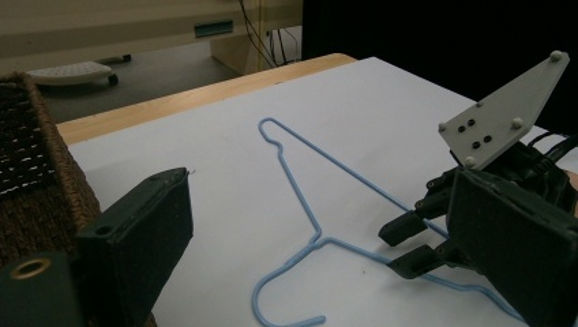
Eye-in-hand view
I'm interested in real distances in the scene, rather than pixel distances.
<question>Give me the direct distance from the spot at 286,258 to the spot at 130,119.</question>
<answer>~0.338 m</answer>
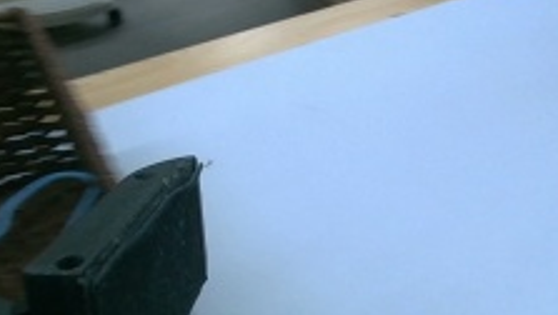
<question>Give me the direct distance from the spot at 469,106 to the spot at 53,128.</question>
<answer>~0.310 m</answer>
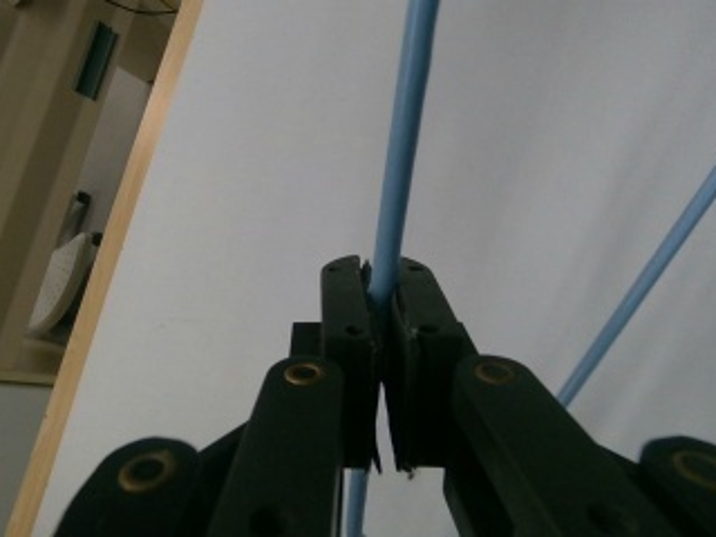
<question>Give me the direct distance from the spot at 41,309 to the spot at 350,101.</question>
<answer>~1.802 m</answer>
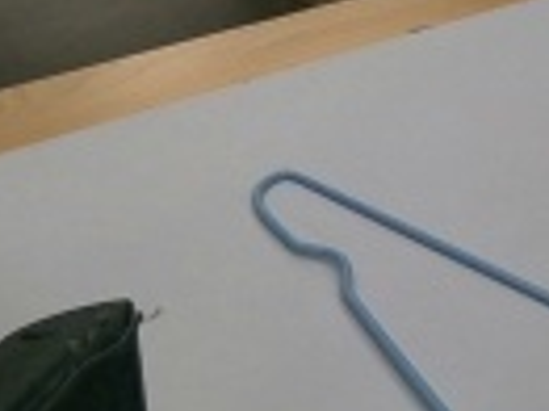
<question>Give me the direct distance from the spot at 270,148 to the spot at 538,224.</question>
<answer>~0.134 m</answer>
